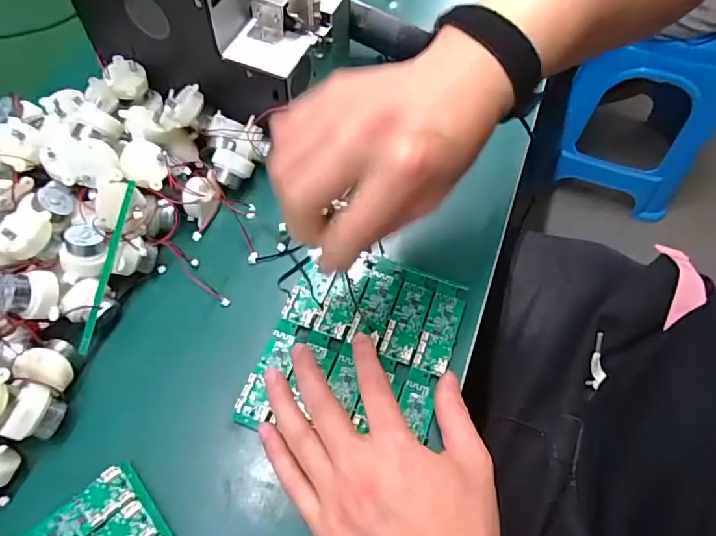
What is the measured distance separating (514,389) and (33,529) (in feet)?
1.26

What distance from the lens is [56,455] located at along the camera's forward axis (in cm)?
30.3

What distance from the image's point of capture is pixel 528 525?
0.39 meters

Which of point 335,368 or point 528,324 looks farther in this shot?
point 528,324

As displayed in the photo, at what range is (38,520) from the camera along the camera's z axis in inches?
11.12

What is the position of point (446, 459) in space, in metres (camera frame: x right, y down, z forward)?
(0.050, 0.108, 0.280)

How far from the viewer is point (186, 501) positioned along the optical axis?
11.46 inches

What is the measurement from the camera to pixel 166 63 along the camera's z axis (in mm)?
397

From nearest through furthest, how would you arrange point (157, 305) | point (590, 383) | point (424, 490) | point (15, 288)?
point (424, 490) → point (15, 288) → point (157, 305) → point (590, 383)

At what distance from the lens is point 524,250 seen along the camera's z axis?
0.51 meters

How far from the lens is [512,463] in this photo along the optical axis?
42.4cm

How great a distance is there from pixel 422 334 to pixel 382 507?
12.4cm

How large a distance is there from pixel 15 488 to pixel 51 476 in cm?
1.9

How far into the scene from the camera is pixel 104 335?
34.3cm

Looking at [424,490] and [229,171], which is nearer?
[424,490]

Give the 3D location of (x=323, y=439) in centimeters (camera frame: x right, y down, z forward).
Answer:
(-1.9, 9.8, 28.0)

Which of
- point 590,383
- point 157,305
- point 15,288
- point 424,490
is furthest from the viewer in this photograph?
point 590,383

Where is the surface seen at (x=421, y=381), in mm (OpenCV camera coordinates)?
(43, 77, 332)

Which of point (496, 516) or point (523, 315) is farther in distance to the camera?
point (523, 315)

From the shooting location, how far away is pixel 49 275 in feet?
1.04

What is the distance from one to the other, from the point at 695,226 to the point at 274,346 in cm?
159.7

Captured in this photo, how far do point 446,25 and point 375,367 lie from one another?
20.4cm
